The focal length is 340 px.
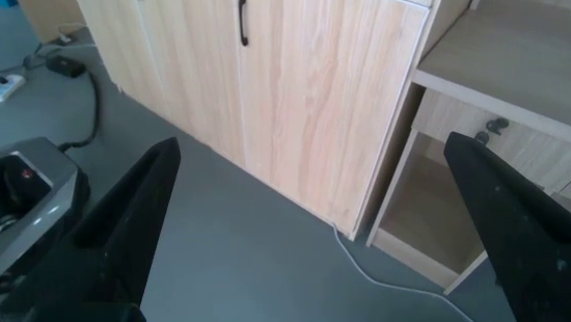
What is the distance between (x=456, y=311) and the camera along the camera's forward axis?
1.01 m

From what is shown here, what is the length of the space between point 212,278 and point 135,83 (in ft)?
2.72

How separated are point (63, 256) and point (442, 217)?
1149 mm

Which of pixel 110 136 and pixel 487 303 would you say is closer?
pixel 487 303

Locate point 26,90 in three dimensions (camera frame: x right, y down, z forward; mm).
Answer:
(-1180, -319, 1521)

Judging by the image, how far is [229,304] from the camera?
992mm

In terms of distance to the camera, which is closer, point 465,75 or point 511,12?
point 465,75

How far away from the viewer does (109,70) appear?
1411mm

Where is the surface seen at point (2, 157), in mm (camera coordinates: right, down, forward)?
(-877, -12, 1034)

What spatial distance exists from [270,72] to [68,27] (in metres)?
1.47

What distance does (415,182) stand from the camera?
115.5 cm

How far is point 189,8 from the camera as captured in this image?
2.965ft

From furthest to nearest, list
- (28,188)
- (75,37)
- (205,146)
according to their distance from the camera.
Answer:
(75,37), (205,146), (28,188)

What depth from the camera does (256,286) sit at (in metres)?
1.03

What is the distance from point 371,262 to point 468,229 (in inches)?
12.32

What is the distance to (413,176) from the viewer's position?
117.0 cm

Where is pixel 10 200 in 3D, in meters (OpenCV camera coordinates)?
(-0.848, 0.123, 1.029)

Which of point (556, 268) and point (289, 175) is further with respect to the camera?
point (289, 175)

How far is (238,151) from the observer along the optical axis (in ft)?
3.91

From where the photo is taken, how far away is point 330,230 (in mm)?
1154

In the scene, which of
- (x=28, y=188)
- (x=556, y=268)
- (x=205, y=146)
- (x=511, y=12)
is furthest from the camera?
(x=205, y=146)

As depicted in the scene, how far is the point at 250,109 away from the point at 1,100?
1.23 meters

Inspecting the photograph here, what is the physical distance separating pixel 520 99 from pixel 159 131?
1.22m
